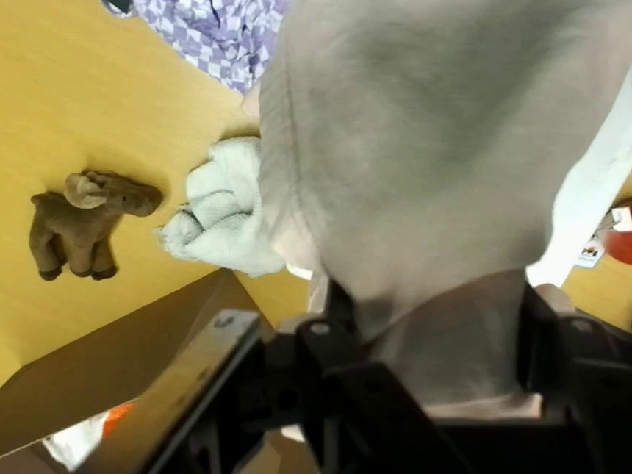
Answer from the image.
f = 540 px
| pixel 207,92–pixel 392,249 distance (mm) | 569 |
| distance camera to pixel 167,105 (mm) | 676 |
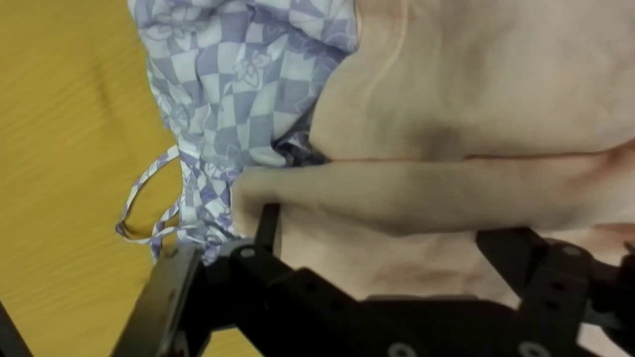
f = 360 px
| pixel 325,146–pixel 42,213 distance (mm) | 273 |
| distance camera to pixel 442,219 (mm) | 136 |
